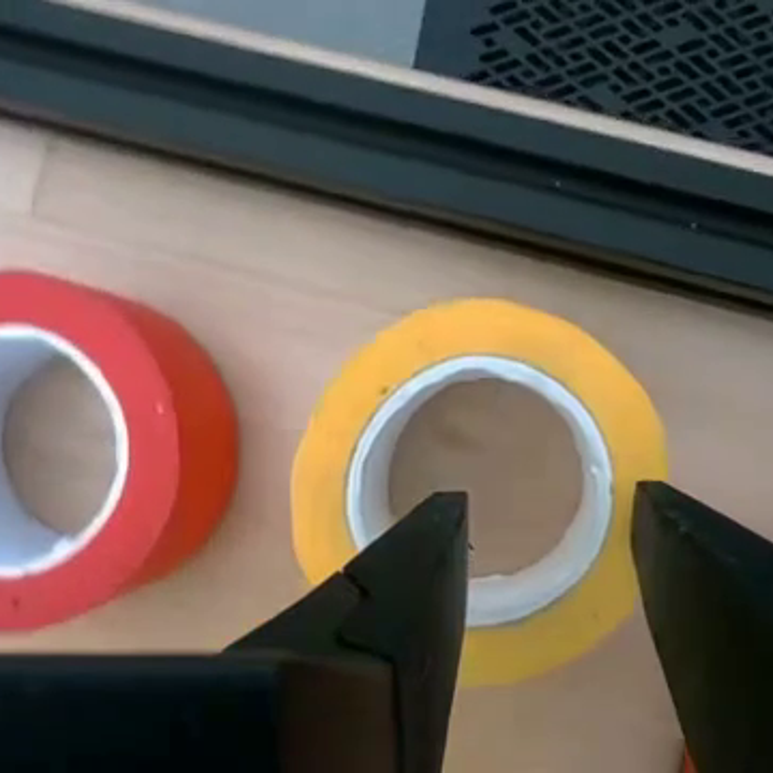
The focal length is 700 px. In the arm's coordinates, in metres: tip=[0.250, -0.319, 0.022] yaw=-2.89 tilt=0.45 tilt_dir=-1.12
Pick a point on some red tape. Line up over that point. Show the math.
Red tape: at (7, 447)
Spot straight below the gripper: (547, 497)
Error right in the image ≈ -0.107 m
Error up in the image ≈ 0.008 m
Image right, in the arm's axes = (cos(yaw), sin(yaw)) = (cos(-2.89), sin(-2.89)) = (-0.969, -0.249)
Image up, in the arm's axes = (-sin(yaw), cos(yaw)) = (0.249, -0.969)
Move = error right × image right + error up × image up = -0.107 × (-0.969, -0.249) + 0.008 × (0.249, -0.969) = (0.106, 0.019) m
Goal = tip + move = (0.250, -0.319) + (0.106, 0.019) = (0.356, -0.300) m
Distance to move = √(0.106² + 0.019²) = 0.108 m
Lined up already (within 0.02 m)? 0.108 ≥ 0.02, so no
